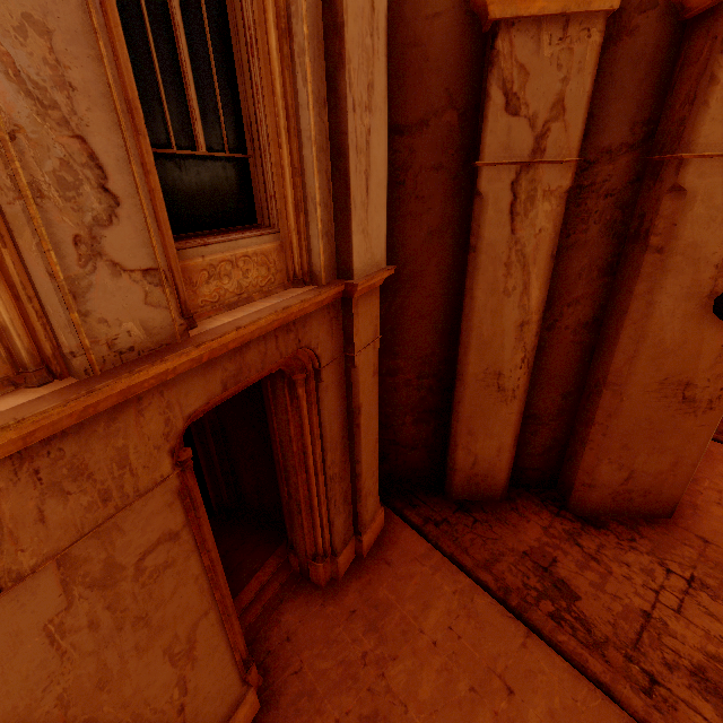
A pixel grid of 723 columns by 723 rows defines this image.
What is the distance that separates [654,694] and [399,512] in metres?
3.90

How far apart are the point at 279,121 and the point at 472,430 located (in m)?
5.31

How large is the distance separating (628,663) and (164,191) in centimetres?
729

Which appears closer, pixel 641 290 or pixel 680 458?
pixel 641 290

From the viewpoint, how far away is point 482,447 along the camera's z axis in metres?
6.46

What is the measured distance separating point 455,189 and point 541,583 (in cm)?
600

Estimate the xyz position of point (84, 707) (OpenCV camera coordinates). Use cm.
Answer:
(-185, 231, 241)

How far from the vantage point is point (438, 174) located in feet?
16.2

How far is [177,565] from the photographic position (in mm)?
2861

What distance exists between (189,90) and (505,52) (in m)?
3.55

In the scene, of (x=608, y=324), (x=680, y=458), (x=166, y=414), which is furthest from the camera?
(x=680, y=458)

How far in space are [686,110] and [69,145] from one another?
5.89 meters

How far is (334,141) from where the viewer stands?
340 cm

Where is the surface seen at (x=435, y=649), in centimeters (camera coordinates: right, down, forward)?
(98, 382, 481)

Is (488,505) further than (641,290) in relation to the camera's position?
Yes

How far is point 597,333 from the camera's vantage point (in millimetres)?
5750

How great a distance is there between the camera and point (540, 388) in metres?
6.25

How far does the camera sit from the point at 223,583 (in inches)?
141

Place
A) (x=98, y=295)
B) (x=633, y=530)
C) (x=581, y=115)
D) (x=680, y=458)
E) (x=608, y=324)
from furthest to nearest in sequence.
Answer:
1. (x=633, y=530)
2. (x=680, y=458)
3. (x=608, y=324)
4. (x=581, y=115)
5. (x=98, y=295)

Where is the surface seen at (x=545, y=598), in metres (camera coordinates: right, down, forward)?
(2.72, 3.50, 5.35)

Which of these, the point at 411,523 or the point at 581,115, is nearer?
the point at 581,115

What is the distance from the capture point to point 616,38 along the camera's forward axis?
420 cm

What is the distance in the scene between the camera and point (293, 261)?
3.57 meters
